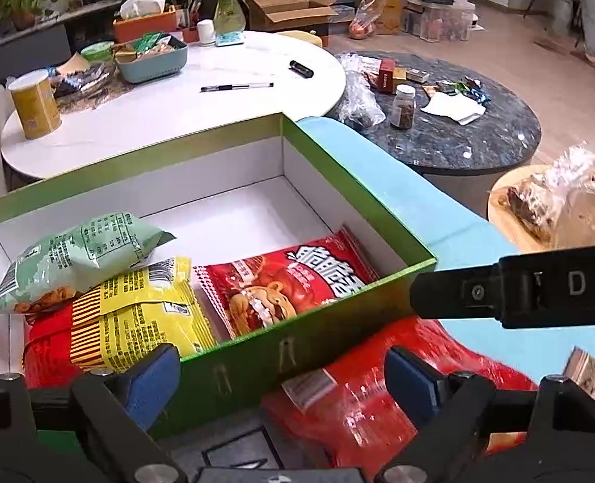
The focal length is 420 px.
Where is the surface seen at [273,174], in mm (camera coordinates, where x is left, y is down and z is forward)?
(22, -61, 386)

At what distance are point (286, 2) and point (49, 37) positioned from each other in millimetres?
1236

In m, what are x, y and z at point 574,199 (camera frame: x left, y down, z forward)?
(-0.300, -0.047, 0.387)

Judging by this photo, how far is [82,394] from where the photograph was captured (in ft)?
0.27

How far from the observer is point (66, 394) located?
87mm

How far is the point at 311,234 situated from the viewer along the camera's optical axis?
13.15 inches

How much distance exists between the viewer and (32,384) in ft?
0.68

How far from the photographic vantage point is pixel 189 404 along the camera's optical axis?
0.654 ft

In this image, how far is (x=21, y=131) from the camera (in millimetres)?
714

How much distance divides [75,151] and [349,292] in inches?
23.03

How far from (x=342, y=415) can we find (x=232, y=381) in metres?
0.06

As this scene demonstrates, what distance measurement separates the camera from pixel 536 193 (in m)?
0.50

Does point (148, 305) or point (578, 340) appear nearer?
point (148, 305)

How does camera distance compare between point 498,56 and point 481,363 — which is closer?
point 481,363

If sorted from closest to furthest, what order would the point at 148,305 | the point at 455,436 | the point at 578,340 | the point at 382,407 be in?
the point at 455,436
the point at 382,407
the point at 148,305
the point at 578,340

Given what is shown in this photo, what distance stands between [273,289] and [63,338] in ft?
0.43

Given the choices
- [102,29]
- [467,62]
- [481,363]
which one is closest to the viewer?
[481,363]

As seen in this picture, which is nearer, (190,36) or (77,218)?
(77,218)

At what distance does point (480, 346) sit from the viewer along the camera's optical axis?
257mm

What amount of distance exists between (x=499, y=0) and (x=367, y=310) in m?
4.37

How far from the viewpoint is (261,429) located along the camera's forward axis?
22.0 cm

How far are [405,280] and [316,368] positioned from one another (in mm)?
70

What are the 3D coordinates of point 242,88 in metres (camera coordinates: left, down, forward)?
(0.104, -0.298, 0.783)
